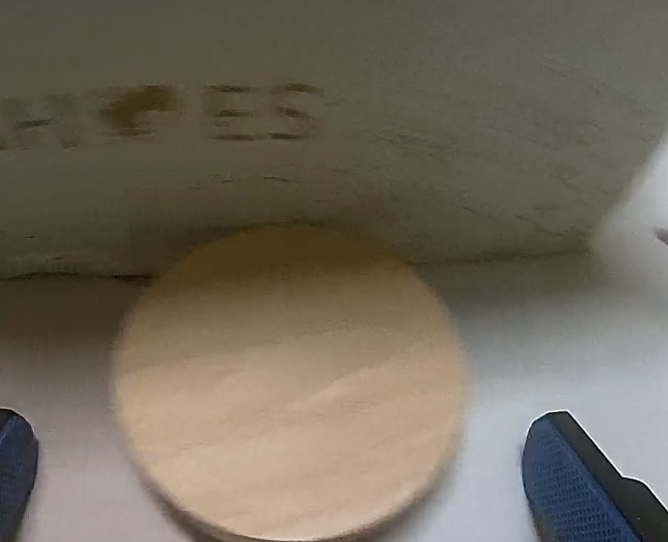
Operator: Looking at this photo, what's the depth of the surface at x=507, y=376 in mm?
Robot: 121
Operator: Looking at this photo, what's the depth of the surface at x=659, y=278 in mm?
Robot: 145
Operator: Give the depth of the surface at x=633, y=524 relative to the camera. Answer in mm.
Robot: 71
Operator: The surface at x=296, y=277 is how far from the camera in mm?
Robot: 107
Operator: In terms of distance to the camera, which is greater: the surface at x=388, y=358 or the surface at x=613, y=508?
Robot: surface at x=388, y=358
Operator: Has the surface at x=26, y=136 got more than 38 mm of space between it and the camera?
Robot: Yes
